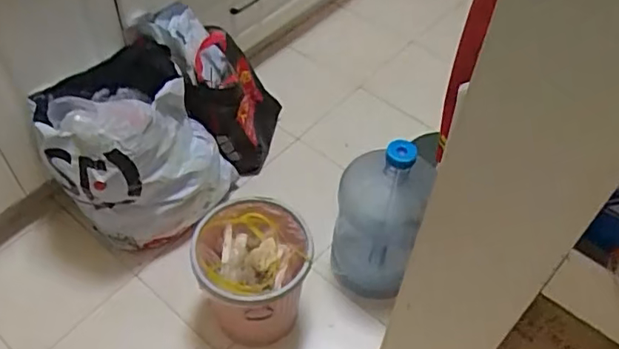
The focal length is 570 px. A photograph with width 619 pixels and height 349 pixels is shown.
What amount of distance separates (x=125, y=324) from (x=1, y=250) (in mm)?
383

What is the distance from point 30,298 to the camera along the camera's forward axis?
4.630 ft

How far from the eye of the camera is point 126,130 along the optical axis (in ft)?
3.67

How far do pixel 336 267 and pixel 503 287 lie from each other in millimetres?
449

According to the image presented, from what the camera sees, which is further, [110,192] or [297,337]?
[297,337]

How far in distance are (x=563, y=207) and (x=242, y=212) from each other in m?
0.64

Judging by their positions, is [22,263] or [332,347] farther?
[22,263]

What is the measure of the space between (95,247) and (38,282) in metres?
0.17

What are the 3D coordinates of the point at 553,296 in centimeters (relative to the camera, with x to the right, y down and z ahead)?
(23.7, 11.8, 55.9)

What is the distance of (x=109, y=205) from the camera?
1.23 metres

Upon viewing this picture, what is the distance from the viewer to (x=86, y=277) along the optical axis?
1.43 meters

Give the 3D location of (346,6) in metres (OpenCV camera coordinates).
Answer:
(0.127, -0.572, 1.926)

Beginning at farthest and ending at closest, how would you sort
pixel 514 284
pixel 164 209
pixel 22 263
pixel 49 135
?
pixel 22 263 → pixel 164 209 → pixel 49 135 → pixel 514 284

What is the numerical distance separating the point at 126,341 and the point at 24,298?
300 millimetres

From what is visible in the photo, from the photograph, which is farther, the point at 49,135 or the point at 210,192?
the point at 210,192

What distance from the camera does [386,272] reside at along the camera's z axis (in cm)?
121.6

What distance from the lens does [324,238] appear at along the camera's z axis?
1597 millimetres

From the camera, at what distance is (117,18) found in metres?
1.29

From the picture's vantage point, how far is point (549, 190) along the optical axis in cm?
74.2

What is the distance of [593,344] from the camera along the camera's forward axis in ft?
1.96

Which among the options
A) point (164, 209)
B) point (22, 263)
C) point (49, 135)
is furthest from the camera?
point (22, 263)

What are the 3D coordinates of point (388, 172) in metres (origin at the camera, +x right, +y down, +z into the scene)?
(0.159, -0.005, 1.149)

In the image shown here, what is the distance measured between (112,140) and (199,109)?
279 mm
